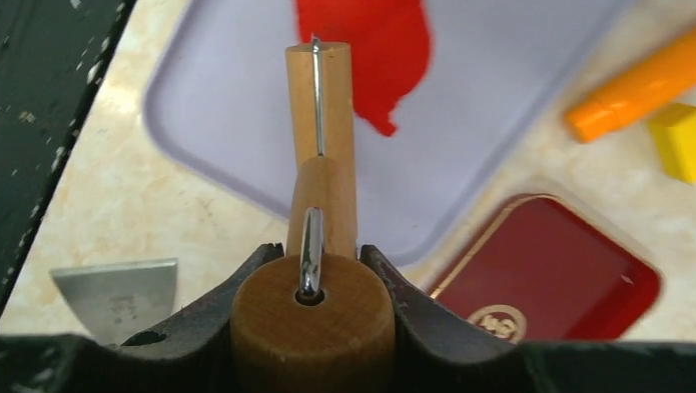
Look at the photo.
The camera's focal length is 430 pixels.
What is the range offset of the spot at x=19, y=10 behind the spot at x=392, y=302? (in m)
~0.141 m
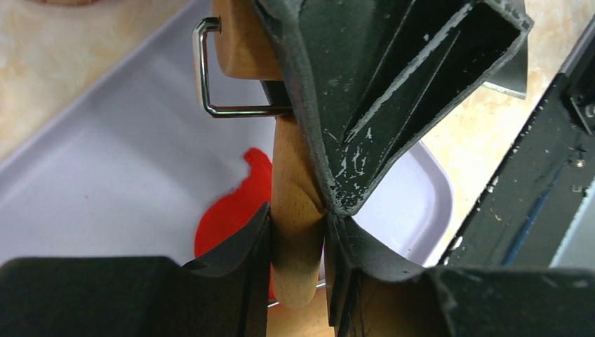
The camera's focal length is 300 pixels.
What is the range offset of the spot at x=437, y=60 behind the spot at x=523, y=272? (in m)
~0.050 m
